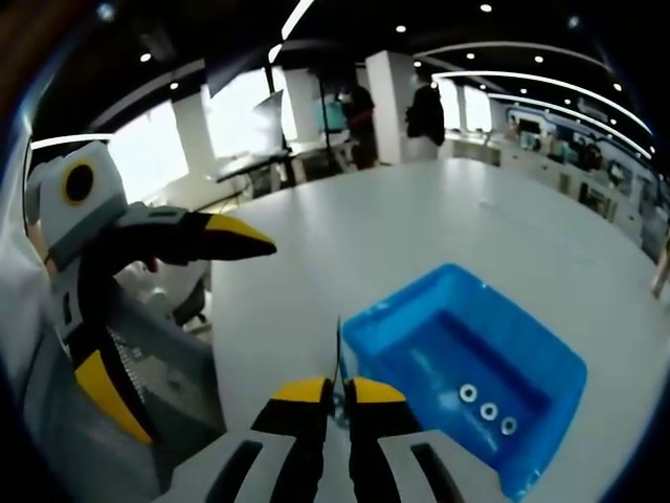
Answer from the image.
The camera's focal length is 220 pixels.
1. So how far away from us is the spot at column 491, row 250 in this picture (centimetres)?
28.1 cm.
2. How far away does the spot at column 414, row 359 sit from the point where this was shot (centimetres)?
17.1 cm.
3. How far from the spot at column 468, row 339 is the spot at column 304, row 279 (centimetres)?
20.6 cm.
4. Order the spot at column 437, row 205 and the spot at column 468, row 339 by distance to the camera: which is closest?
The spot at column 468, row 339.
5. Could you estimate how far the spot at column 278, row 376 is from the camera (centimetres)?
17.7 cm.
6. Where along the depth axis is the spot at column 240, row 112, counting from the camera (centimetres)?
284.4 cm.
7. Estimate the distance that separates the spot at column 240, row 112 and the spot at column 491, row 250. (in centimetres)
413.4 cm.
